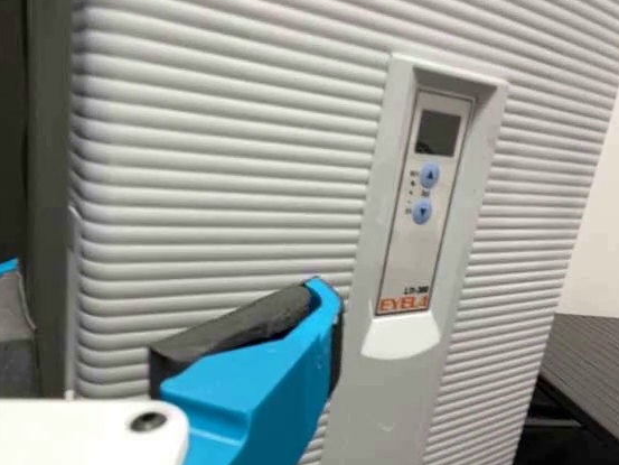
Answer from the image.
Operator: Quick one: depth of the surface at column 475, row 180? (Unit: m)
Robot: 0.266
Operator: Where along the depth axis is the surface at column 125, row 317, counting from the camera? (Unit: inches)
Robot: 7.7
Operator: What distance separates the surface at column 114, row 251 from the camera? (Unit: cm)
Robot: 18.8
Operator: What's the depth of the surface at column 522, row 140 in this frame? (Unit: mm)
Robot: 276
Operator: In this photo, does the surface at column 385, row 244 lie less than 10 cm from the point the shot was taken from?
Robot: No
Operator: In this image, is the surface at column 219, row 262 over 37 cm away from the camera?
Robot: No
